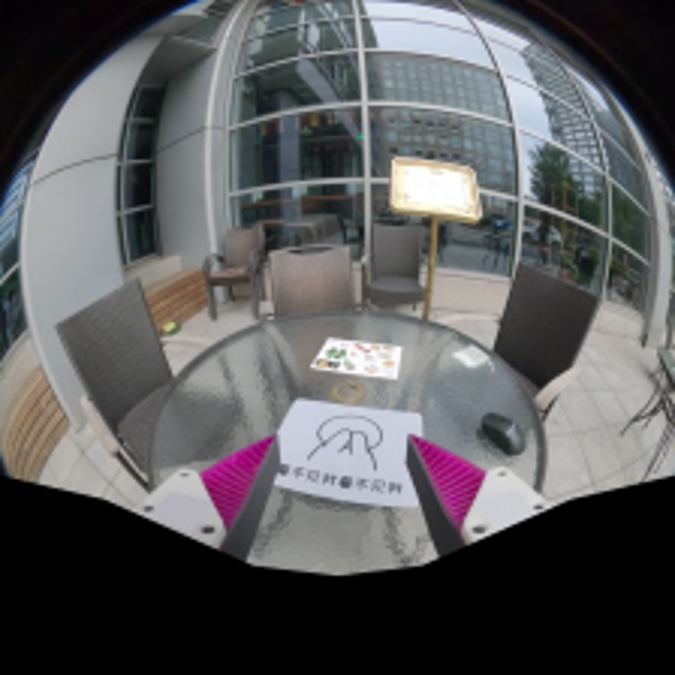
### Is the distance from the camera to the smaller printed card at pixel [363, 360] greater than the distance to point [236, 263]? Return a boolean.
False

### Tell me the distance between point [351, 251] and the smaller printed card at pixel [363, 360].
3.4 feet

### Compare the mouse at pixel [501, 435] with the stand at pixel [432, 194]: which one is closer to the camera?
The mouse

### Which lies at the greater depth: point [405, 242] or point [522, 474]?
Point [405, 242]

